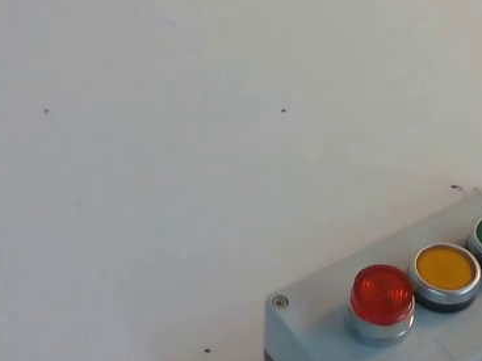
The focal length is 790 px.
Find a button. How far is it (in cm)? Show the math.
Pixel: (445, 272)
Edges: (410, 277), (480, 277)
Size in pixels = 480 - 410 = 70 px
Real size ≈ 2.8 cm
Distance from the camera = focal length · real size / size in pixels = 790 · 2.8 / 70 = 31.6 cm
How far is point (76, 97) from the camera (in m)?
0.540
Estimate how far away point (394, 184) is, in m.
0.474
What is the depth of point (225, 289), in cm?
42.3
